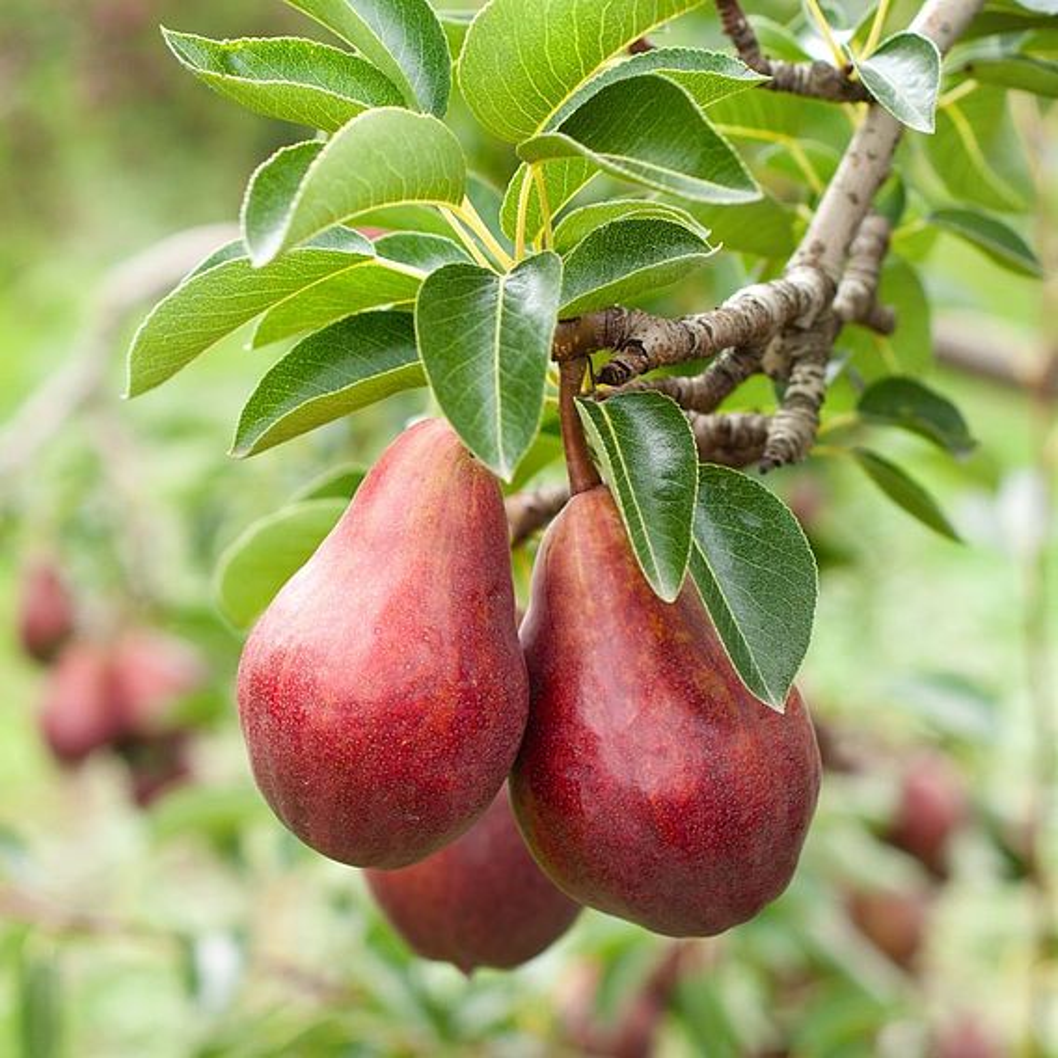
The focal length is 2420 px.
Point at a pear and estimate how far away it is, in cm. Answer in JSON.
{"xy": [649, 744], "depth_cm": 52.6}
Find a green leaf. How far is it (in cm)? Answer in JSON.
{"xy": [224, 308], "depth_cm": 53.4}
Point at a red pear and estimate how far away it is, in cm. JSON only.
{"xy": [392, 665], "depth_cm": 51.9}
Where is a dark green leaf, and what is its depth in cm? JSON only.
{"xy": [755, 580], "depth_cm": 53.3}
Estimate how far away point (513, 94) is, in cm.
52.6
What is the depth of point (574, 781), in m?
0.53
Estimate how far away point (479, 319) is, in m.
0.51
